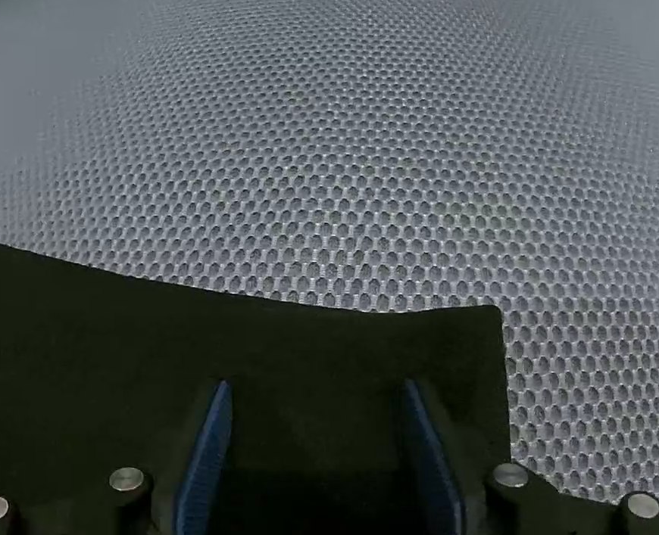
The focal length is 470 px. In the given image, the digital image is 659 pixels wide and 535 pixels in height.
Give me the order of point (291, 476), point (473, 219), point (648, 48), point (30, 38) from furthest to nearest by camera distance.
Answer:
1. point (30, 38)
2. point (648, 48)
3. point (473, 219)
4. point (291, 476)

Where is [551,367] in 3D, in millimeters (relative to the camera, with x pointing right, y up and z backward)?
(72, -32, -137)

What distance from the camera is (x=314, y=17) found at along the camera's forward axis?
9.34 inches

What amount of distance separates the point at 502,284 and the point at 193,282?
0.351ft

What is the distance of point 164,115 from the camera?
0.667 feet

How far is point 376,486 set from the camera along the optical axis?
10.9cm

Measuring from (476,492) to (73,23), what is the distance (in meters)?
0.357

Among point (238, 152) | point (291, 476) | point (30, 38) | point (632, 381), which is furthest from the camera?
point (30, 38)

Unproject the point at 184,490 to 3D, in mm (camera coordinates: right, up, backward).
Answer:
(-25, -38, -71)

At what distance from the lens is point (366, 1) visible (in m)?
0.244

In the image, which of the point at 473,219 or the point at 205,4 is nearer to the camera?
the point at 473,219

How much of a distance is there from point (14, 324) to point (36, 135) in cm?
11.9

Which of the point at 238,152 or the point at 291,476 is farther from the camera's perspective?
the point at 238,152

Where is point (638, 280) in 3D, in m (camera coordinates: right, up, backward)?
(0.118, -0.005, -0.151)

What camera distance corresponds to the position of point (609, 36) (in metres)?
0.227

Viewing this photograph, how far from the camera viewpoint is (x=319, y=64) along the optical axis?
215 mm

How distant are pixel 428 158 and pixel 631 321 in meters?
0.101

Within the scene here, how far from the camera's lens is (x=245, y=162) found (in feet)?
0.609

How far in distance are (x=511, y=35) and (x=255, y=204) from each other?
175 mm

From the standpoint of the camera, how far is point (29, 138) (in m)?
0.206

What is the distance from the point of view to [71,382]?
0.130m

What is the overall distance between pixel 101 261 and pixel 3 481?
0.299 feet

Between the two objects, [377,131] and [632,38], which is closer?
[377,131]
